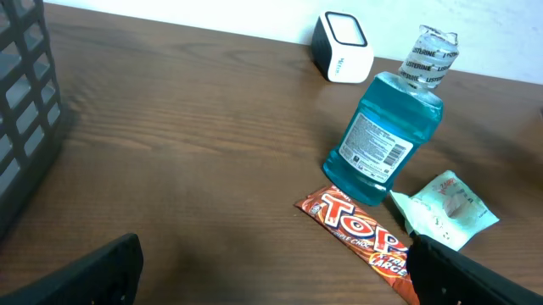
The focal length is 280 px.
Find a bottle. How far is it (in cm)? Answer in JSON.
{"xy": [399, 114], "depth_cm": 23.8}
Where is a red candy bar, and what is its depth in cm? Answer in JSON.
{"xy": [327, 206], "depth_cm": 27.3}
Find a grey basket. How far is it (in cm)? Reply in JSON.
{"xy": [30, 109], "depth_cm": 20.2}
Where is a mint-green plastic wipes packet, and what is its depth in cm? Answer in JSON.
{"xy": [447, 214], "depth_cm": 28.9}
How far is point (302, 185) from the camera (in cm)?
30.7
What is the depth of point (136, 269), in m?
0.094
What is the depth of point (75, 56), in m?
0.385
